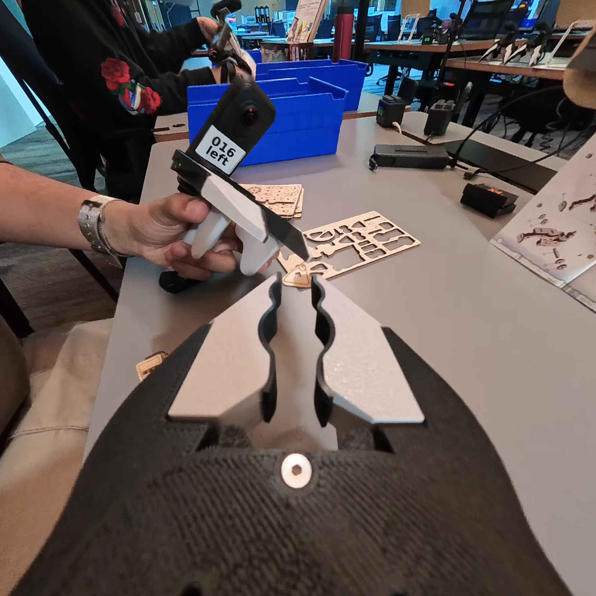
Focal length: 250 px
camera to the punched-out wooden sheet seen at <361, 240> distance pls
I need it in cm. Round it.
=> 32 cm.
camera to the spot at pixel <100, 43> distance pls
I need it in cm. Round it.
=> 63 cm.
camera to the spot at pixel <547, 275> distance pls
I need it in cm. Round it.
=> 26 cm.
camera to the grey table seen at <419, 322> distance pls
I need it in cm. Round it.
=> 23 cm.
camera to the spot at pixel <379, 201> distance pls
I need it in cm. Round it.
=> 38 cm.
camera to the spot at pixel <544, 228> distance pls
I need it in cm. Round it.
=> 26 cm.
